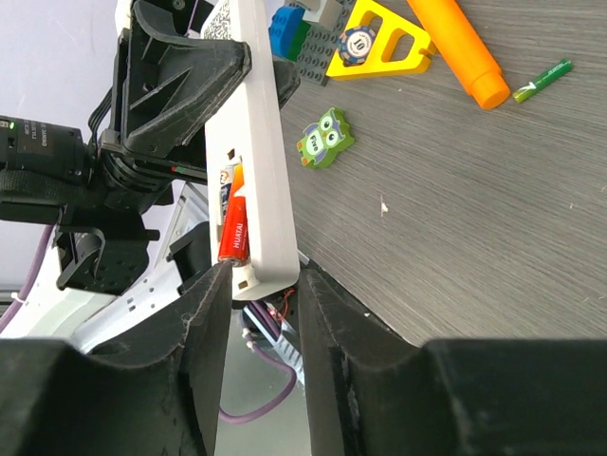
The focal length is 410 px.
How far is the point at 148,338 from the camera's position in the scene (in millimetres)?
78

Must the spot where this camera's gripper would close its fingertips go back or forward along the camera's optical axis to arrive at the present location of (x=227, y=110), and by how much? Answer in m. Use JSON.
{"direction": "forward", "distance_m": 0.032}

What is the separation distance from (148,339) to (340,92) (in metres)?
0.472

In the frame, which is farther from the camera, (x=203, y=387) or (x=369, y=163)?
(x=369, y=163)

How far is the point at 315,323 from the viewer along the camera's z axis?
0.312 feet

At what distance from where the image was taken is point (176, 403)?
6.2 centimetres

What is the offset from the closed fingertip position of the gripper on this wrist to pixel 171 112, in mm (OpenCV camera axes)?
(-47, -71, 38)

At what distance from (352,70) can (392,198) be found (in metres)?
0.158

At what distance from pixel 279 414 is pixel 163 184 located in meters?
0.354

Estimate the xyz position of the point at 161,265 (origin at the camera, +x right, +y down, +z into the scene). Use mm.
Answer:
(-155, 41, 436)

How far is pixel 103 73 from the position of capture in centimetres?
56.7

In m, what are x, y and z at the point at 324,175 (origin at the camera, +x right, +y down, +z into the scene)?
(0.025, -0.065, 0.508)

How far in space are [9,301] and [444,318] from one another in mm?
650

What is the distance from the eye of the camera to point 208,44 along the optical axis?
18.1 centimetres

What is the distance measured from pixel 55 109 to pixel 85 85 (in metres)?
0.054

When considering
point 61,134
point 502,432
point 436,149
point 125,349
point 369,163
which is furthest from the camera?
point 369,163

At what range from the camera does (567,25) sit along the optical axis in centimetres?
34.4

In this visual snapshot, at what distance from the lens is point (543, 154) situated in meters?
0.345

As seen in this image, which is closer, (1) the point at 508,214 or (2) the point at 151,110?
(2) the point at 151,110

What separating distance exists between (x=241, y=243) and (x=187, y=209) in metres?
0.603

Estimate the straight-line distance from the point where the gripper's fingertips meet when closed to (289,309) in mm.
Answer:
371

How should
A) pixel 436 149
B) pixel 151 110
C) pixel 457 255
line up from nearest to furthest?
pixel 151 110 → pixel 457 255 → pixel 436 149

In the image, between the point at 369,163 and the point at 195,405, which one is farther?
the point at 369,163

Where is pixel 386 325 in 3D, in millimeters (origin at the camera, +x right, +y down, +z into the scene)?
(84, 99, 426)

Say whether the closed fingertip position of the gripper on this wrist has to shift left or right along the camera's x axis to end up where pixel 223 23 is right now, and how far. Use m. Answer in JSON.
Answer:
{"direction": "left", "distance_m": 0.024}

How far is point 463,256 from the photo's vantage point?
0.379m

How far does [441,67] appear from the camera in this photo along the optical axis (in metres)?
0.416
